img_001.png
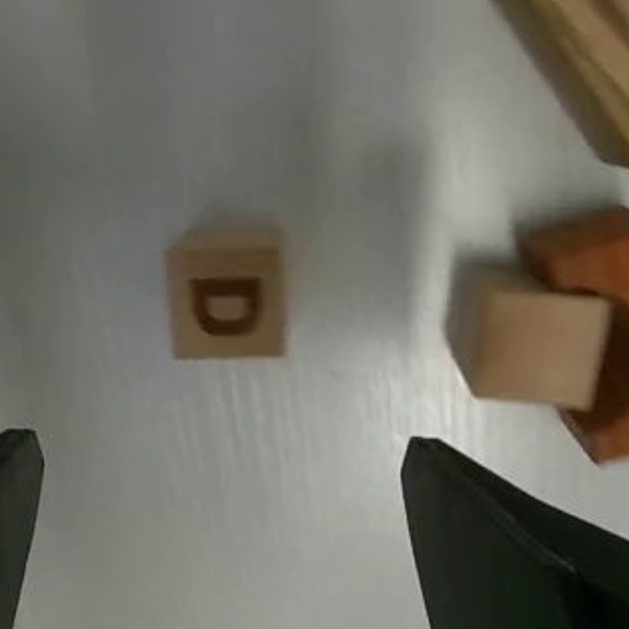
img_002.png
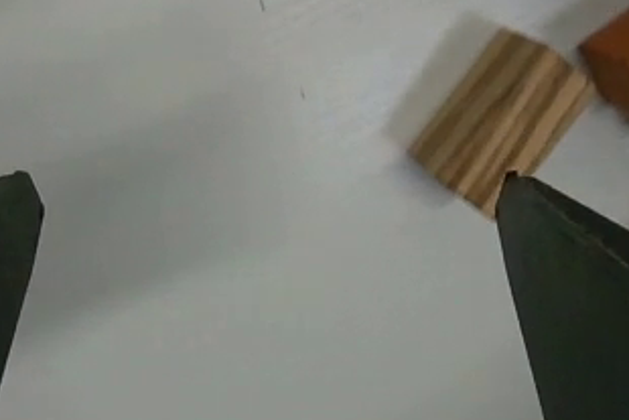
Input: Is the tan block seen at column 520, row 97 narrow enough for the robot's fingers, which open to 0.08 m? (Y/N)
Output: Y
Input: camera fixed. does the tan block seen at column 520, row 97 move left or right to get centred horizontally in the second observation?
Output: Left
